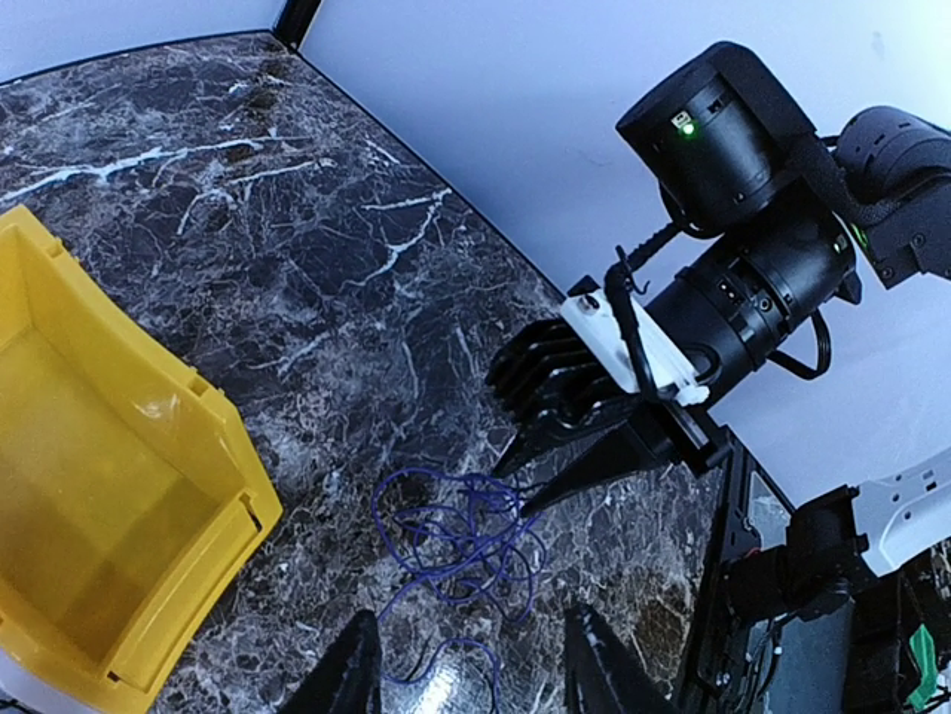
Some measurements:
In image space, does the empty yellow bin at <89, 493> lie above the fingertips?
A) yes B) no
A
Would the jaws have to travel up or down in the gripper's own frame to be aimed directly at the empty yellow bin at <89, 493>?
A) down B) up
A
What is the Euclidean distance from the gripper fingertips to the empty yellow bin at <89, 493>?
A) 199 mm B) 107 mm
A
